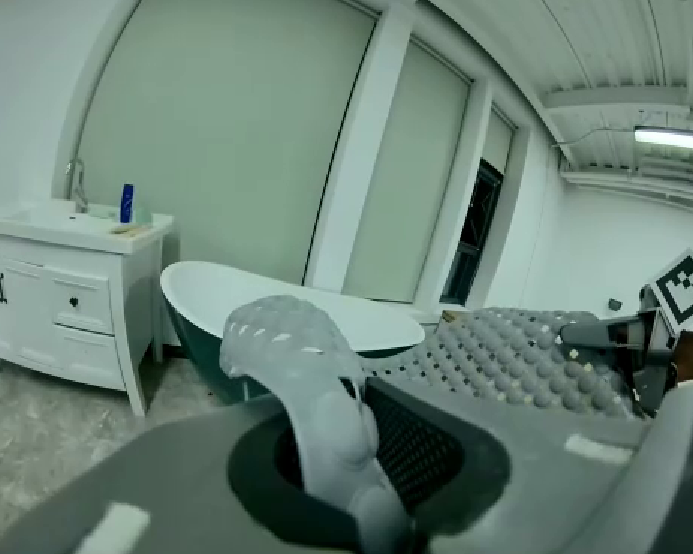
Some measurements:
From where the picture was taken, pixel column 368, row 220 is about 145 cm away.
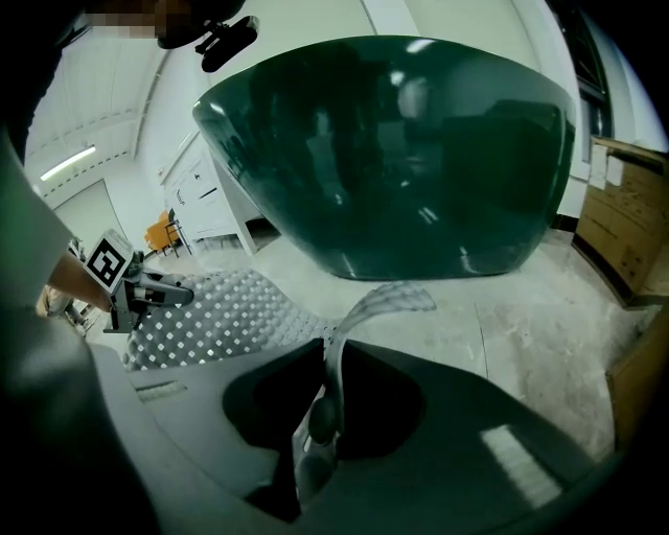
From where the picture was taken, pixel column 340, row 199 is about 29 cm away.
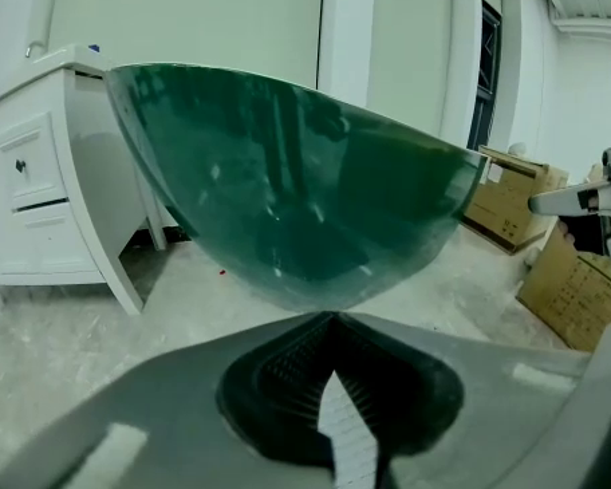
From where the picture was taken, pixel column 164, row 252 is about 91 cm away.
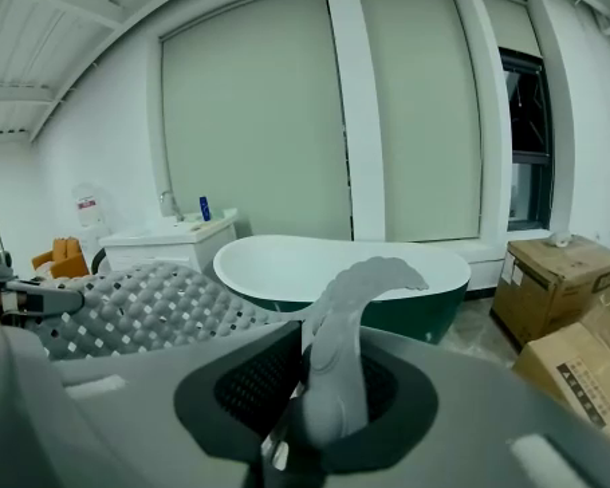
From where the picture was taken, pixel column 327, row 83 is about 106 cm away.
